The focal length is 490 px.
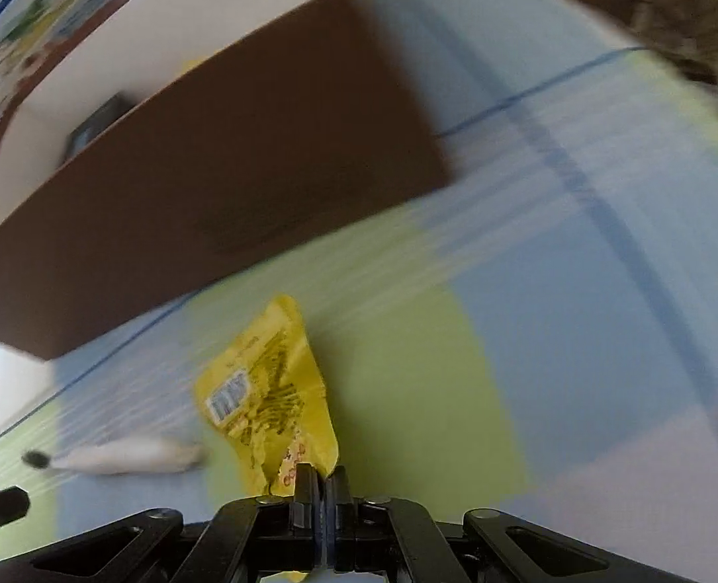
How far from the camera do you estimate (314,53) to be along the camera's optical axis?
0.544 feet

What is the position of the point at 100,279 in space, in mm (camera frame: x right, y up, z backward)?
(-153, 11, -266)

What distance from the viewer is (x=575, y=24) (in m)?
0.250

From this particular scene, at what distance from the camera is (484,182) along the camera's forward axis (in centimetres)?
23.3

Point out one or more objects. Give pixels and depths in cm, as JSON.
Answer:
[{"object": "toothbrush", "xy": [135, 455], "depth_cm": 23.8}]

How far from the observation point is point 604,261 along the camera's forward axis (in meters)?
0.190

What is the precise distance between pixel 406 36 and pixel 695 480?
1.004 feet

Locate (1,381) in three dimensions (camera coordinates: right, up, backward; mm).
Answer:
(-348, -77, -386)

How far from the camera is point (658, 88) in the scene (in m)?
0.211

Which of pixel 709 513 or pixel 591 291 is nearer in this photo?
pixel 709 513

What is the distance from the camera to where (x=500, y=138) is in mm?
240

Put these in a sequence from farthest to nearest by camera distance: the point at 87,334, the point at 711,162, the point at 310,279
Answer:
the point at 87,334
the point at 310,279
the point at 711,162

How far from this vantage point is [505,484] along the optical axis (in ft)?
0.558

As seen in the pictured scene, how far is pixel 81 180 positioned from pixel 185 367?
12.6 centimetres

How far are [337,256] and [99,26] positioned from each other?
31.3 centimetres

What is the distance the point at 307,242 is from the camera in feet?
0.879

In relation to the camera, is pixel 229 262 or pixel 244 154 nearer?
pixel 244 154

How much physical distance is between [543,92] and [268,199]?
0.158 meters
